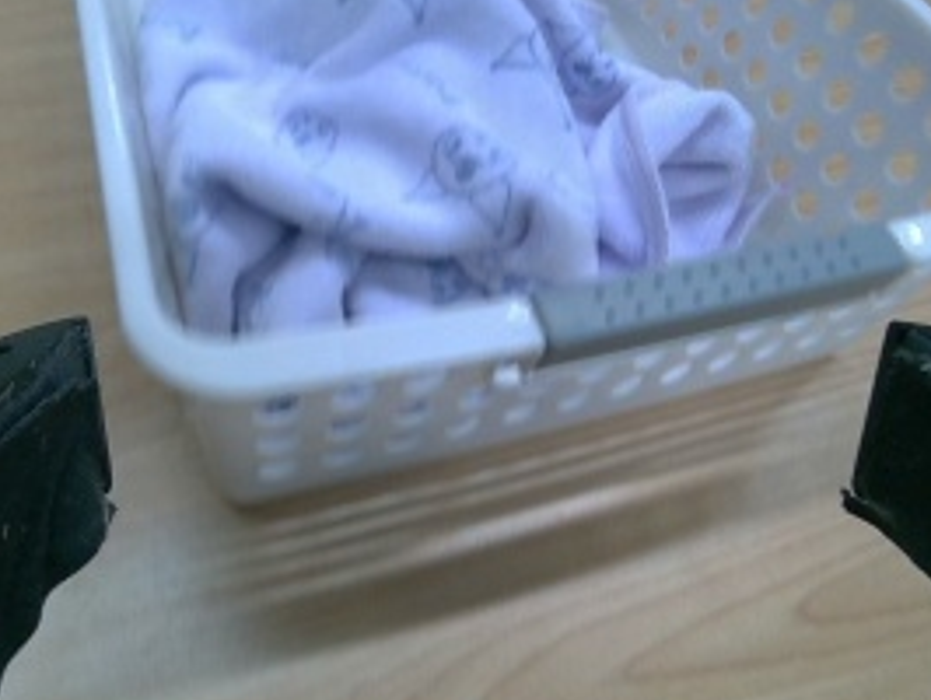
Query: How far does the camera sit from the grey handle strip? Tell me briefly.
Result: 0.132 metres from the camera.
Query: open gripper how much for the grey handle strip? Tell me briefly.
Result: Somewhere near 0.012 metres.
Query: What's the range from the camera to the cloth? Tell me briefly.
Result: Maybe 0.185 metres.
